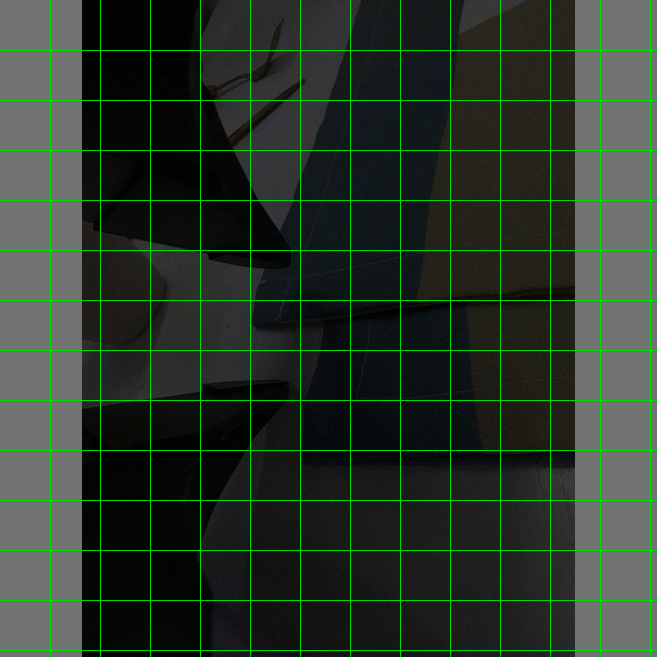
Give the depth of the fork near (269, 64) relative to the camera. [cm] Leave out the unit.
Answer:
33.8
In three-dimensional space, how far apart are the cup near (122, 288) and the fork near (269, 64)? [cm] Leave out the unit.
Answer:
24.0
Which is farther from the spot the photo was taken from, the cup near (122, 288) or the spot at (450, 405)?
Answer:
cup near (122, 288)
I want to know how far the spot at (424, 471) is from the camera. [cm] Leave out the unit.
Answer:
10.3
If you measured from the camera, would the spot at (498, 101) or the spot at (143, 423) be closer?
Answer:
spot at (143, 423)
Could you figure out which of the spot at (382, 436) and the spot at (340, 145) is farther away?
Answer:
spot at (340, 145)
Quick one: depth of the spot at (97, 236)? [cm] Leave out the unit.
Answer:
20.1
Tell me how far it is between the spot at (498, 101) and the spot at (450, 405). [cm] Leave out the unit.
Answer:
12.2
